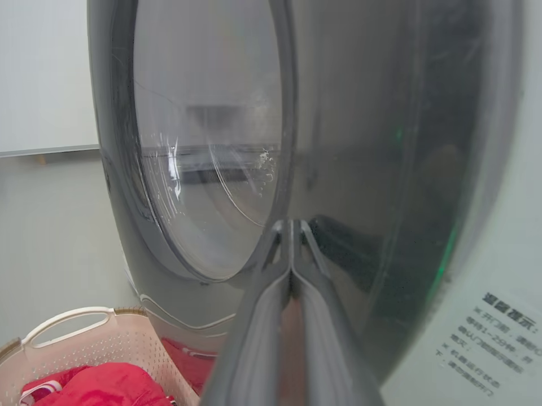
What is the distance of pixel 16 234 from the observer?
0.763 m

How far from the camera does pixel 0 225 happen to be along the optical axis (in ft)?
2.527

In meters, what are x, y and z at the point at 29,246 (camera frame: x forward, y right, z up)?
(0.733, -0.646, -0.116)

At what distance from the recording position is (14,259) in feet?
2.242

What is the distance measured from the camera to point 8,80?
861 mm

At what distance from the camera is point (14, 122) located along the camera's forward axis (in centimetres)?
87.1

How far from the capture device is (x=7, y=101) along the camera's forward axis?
2.853 ft

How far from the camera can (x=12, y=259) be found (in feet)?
2.247

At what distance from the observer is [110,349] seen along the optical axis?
38.9cm

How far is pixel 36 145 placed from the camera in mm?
903
